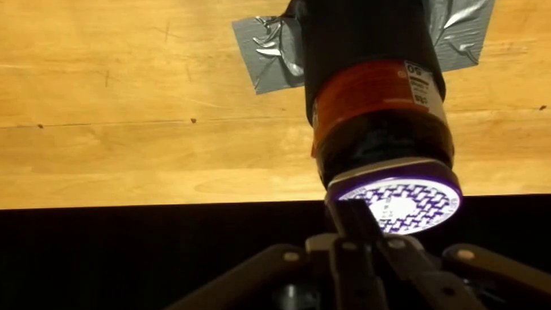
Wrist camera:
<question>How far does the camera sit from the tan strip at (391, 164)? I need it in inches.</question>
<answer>Around 7.2 inches.</answer>
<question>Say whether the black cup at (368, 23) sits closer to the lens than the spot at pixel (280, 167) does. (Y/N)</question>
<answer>Y.</answer>
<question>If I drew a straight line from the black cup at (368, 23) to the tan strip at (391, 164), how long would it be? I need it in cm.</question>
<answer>approx 8.8 centimetres</answer>
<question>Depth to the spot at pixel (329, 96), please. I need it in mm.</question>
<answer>It's 219 millimetres away.</answer>
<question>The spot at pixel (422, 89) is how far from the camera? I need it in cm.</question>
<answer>20.6 centimetres from the camera.</answer>
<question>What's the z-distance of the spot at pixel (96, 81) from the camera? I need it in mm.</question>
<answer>It's about 322 millimetres away.</answer>
